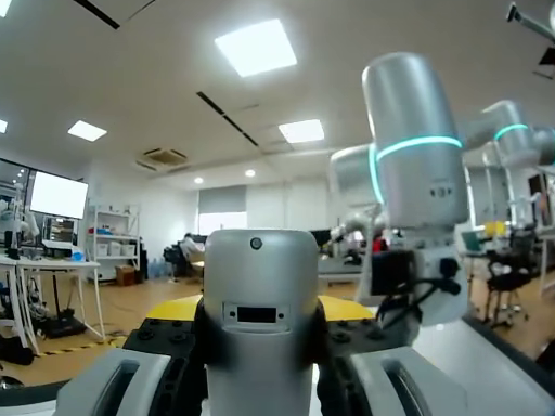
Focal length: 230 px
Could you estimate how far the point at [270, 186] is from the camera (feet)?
17.7 feet
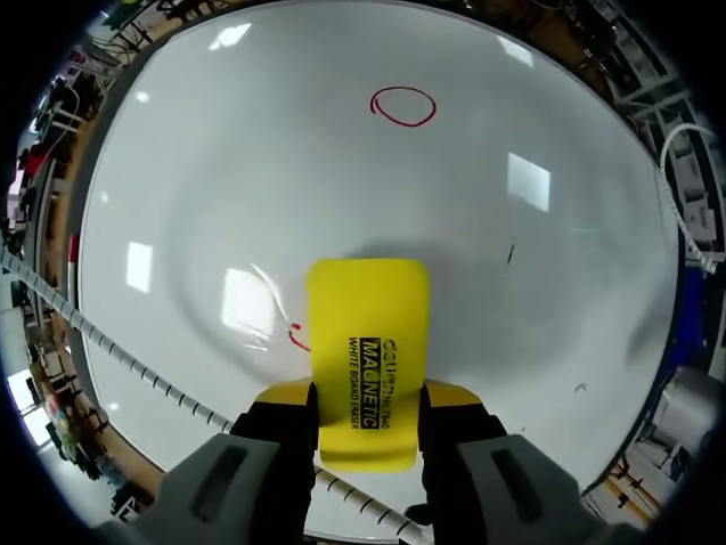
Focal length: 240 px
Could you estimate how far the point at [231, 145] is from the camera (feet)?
0.4 feet
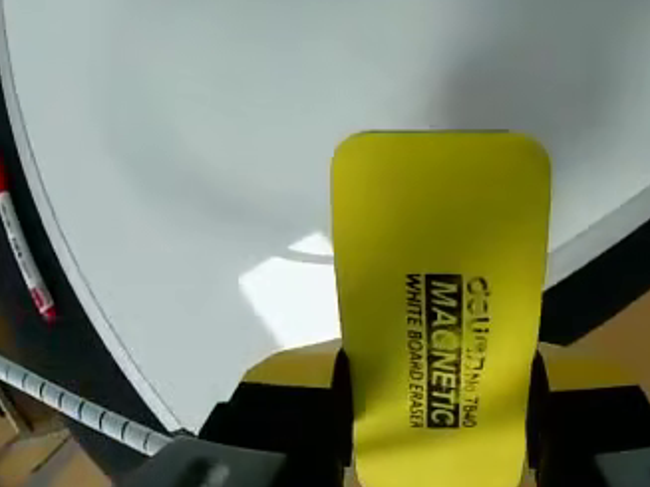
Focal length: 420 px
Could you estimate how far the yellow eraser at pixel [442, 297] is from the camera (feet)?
0.3 feet
